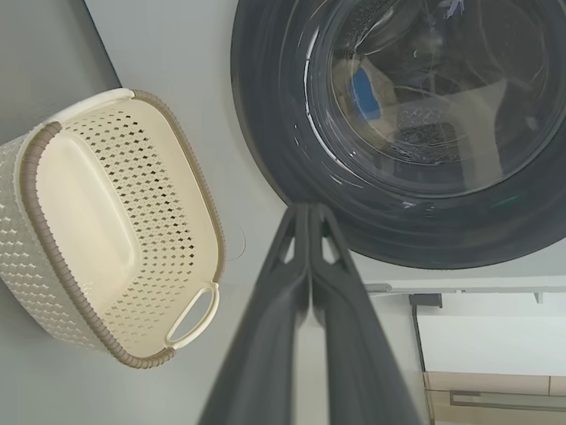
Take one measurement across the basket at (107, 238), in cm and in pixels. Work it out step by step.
Real span ~ 23.9 cm
Edges: (13, 293), (204, 183)
Apparent span = sqrt((204 - 13)**2 + (293 - 183)**2) = 220 px
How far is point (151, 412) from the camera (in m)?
0.57
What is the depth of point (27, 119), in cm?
44.1
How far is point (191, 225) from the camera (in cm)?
51.8
